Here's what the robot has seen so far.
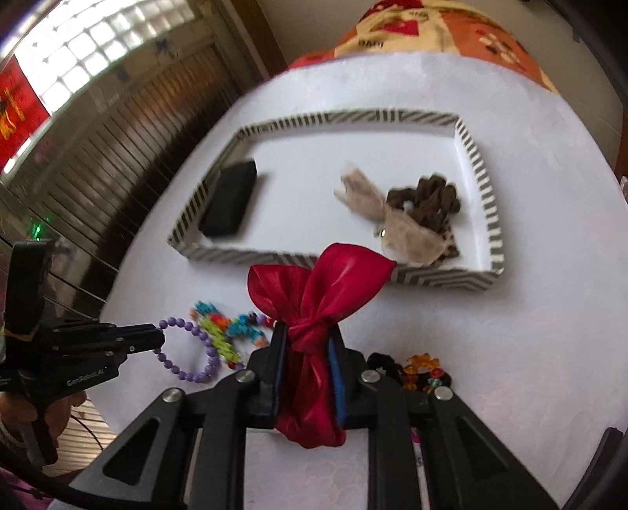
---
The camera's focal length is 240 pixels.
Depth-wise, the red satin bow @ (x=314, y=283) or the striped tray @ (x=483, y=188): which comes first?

The red satin bow.

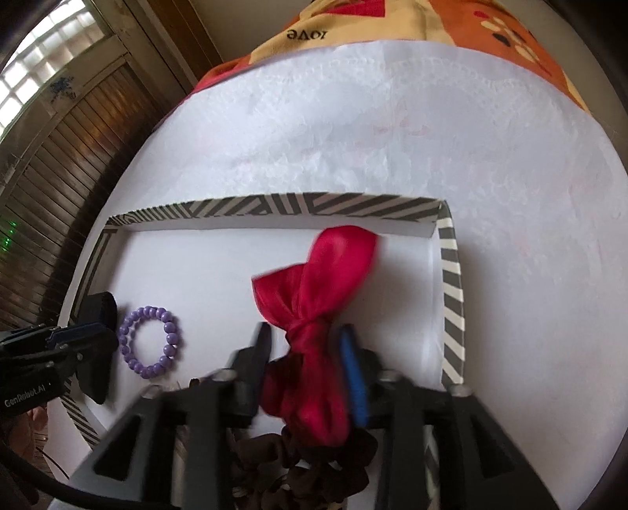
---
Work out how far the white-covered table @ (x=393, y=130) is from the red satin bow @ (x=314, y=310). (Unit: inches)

6.2 inches.

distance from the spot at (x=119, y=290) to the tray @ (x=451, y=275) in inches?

11.2 inches.

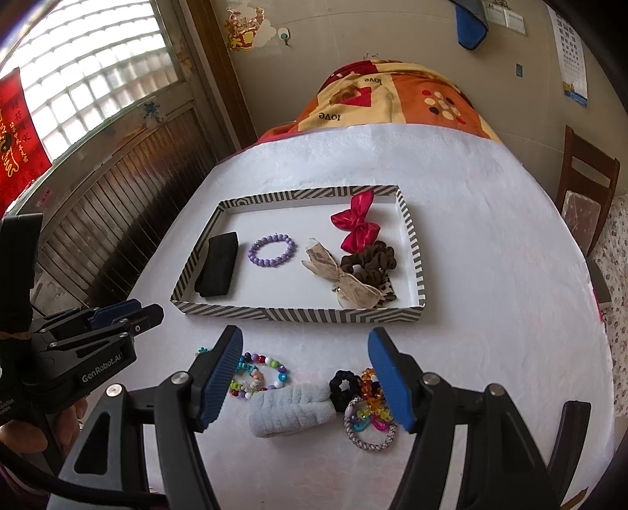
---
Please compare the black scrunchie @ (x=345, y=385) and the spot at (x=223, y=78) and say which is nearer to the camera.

The black scrunchie @ (x=345, y=385).

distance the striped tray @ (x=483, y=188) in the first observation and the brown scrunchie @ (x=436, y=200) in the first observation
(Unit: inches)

2.2 inches.

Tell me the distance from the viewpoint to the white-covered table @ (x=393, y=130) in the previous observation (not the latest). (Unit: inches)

6.4 inches.

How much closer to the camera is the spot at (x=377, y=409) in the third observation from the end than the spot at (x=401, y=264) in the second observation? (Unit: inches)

2.9 inches.

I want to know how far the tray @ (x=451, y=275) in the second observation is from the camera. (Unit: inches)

3.8 inches.

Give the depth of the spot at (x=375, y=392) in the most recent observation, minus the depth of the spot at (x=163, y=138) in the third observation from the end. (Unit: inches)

-9.2 inches.

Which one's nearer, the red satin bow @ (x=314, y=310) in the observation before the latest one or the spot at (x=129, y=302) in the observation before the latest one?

The red satin bow @ (x=314, y=310) in the observation before the latest one.

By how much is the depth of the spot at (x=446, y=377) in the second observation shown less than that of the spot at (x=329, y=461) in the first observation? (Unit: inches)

2.1 inches.

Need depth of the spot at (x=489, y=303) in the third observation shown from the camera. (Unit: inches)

9.4 inches.

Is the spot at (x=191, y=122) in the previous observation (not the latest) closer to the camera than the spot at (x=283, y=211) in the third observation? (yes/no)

Yes.

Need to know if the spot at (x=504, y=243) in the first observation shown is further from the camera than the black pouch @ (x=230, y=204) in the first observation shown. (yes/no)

No.

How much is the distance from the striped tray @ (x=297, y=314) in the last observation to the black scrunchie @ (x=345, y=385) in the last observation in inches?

3.8 inches.

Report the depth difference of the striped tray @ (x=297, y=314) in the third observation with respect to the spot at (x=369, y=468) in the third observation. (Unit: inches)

3.8 inches.

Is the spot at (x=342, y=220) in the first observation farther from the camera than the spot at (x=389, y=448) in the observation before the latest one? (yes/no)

Yes.

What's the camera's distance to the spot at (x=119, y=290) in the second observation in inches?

7.9 inches.

